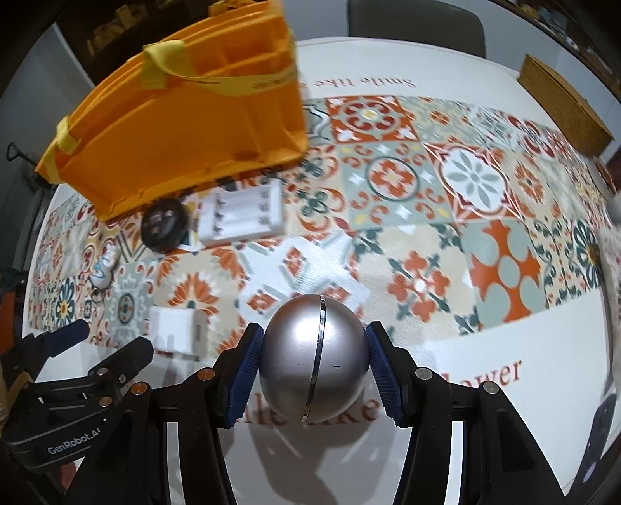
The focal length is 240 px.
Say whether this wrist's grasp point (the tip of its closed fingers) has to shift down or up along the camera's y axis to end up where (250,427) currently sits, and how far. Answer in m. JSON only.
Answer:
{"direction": "down", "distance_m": 0.083}

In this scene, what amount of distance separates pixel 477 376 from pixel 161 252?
30.0 centimetres

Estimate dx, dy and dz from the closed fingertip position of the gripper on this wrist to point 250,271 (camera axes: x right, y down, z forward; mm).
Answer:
(-51, -33, 56)

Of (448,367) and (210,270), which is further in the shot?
(210,270)

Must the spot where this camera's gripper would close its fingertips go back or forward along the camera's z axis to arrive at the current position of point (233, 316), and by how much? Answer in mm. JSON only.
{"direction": "forward", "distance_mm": 45}

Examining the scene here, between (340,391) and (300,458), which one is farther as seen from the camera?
(300,458)

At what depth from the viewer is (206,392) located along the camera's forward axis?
6.8 cm

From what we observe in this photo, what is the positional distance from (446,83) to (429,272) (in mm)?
337

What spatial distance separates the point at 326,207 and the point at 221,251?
3.80 inches

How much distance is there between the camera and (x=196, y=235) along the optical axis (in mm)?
203

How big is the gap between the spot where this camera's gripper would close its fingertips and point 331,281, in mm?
54

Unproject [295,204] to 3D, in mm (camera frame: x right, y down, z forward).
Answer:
(-16, -54, 200)

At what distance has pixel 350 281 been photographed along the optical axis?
17.3cm

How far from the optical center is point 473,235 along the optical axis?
173 millimetres

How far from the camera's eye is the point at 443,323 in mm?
155

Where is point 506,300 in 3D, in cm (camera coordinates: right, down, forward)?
(16.1, 2.7, 15.2)

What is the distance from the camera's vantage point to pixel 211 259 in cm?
19.3

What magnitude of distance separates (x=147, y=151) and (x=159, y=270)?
0.379 ft

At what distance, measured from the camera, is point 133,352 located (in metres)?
0.104

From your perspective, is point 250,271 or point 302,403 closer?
point 302,403

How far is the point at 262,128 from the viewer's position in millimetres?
173

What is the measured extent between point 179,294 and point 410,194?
0.221m

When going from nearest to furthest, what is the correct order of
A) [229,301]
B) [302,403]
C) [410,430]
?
[302,403], [410,430], [229,301]

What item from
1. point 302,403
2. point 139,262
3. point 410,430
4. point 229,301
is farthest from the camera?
point 139,262

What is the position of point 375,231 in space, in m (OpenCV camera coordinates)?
(0.048, -0.029, 0.184)

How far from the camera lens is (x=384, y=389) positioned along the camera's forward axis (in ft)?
0.275

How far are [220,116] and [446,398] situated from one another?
0.220 m
